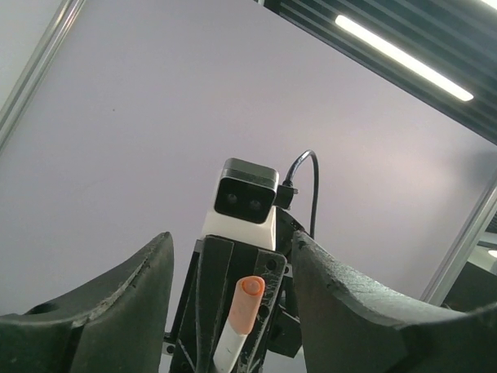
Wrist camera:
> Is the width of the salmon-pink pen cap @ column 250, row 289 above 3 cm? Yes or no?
no
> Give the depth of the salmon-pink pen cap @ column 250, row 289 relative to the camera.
about 15.0 cm
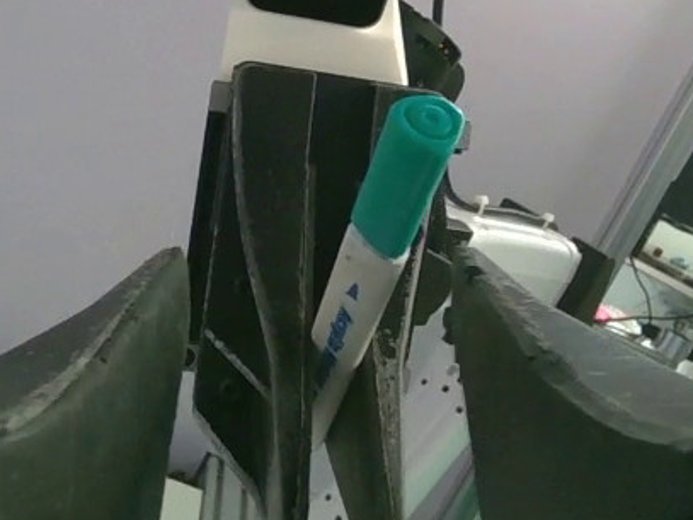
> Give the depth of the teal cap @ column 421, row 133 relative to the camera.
about 11.4 cm
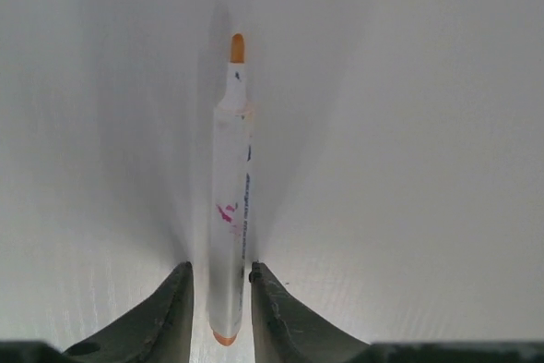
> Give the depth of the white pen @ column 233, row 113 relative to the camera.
about 12.0 cm
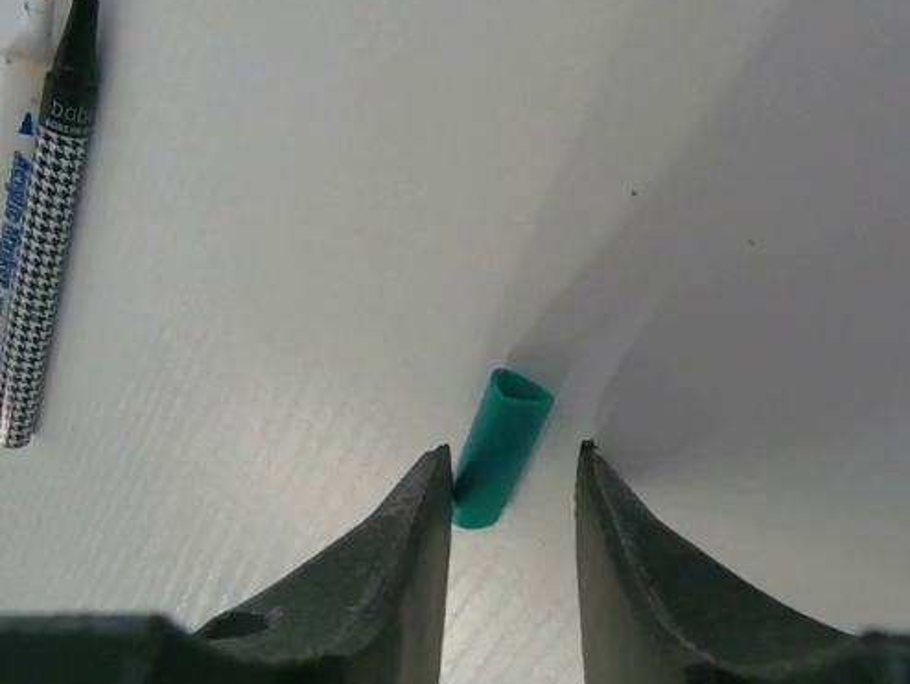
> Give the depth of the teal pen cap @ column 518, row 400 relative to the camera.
about 14.7 cm
